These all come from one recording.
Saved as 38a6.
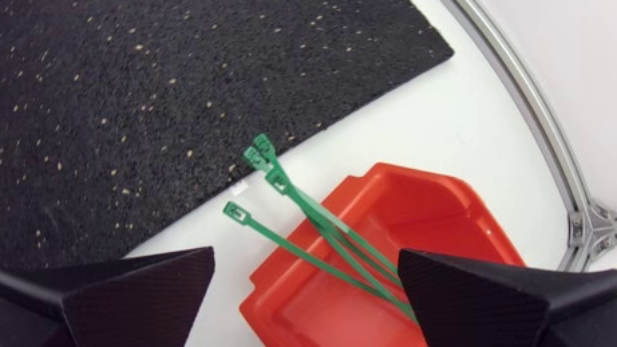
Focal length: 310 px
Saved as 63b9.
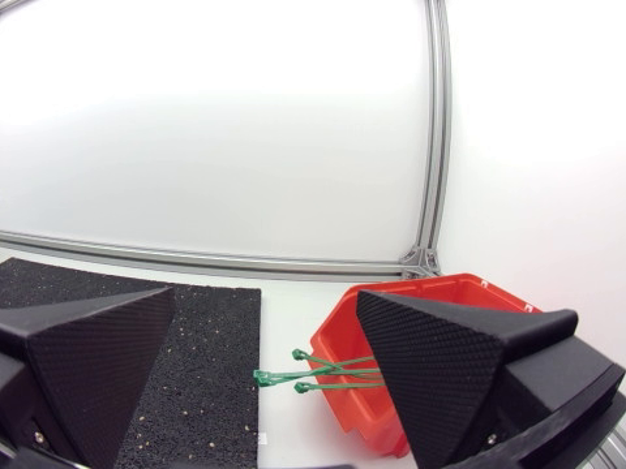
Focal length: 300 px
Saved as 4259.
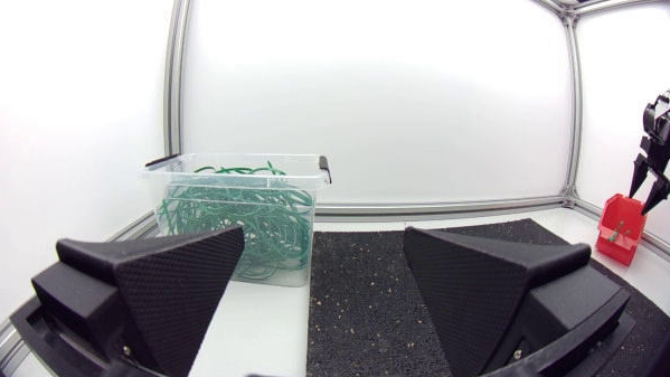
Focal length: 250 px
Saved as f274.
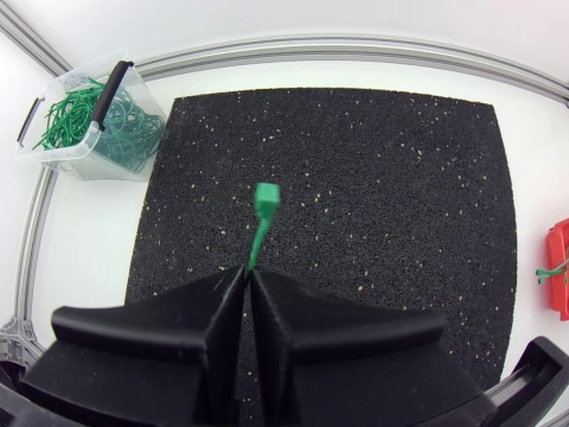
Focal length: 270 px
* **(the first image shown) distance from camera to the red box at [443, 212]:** 0.19 m
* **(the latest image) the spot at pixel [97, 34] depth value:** 0.40 m
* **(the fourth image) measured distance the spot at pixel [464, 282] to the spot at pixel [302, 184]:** 0.27 m
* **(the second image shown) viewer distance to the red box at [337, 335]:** 0.31 m
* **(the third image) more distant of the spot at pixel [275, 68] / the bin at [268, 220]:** the spot at pixel [275, 68]
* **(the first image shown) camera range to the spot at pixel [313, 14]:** 0.30 m
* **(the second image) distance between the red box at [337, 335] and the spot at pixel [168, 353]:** 0.20 m
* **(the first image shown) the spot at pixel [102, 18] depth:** 0.24 m
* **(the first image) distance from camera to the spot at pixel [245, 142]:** 0.25 m
